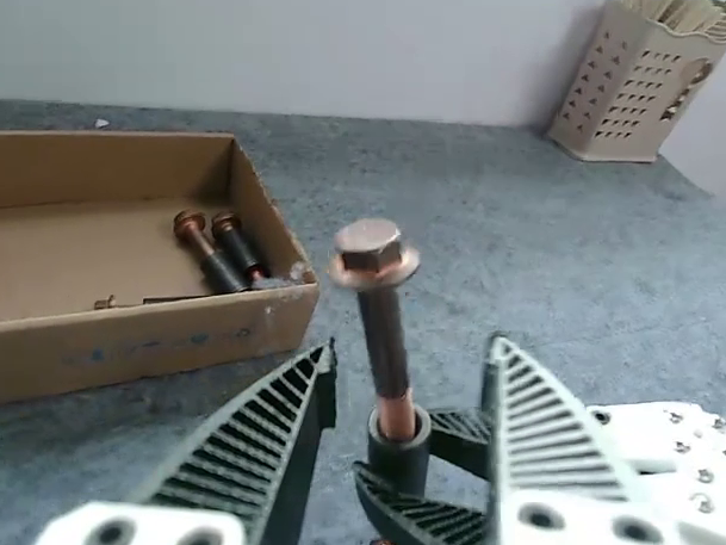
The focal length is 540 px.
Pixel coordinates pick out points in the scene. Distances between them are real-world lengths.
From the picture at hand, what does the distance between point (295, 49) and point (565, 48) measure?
310mm

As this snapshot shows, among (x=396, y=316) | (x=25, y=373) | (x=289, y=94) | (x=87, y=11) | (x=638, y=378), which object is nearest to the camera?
(x=396, y=316)

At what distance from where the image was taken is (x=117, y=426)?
248 millimetres

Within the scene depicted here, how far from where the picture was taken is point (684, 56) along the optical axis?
1.869 ft

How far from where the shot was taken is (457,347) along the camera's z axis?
1.120ft

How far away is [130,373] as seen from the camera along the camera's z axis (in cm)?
25.8

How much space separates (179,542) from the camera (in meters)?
0.070

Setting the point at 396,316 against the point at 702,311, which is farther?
the point at 702,311

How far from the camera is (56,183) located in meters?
0.328

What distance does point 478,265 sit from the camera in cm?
41.2

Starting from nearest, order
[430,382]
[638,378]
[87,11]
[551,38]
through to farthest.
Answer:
[430,382], [638,378], [87,11], [551,38]

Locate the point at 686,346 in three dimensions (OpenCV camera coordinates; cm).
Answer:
(24.4, 5.6, 40.6)

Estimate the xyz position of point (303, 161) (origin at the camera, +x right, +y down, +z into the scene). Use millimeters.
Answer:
(-51, -94, 458)

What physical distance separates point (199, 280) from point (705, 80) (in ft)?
1.996

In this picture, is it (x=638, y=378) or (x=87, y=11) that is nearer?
(x=638, y=378)

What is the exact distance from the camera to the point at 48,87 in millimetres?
419

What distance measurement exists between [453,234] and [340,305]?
0.455 feet

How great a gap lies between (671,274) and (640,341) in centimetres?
12.0

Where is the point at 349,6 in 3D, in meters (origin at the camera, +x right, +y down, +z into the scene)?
(-0.011, -0.229, 0.467)

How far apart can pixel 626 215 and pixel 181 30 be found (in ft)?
1.460

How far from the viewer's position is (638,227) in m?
0.530

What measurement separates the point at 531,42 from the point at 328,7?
0.233 m
